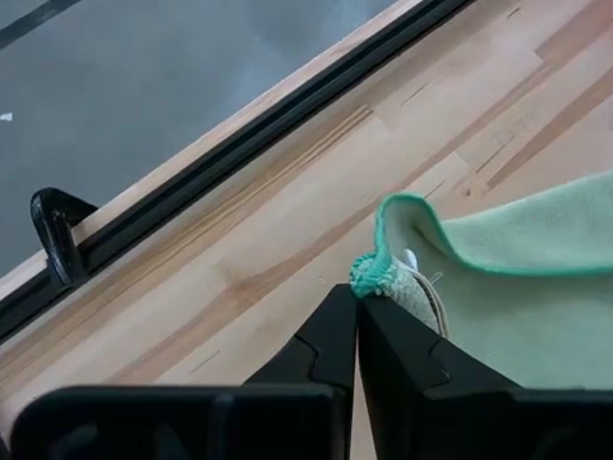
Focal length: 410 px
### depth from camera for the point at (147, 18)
approximately 57.9 inches

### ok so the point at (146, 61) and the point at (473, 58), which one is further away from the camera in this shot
the point at (146, 61)

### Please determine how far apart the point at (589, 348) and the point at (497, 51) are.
approximately 9.8 inches

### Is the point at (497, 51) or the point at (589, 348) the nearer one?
the point at (589, 348)

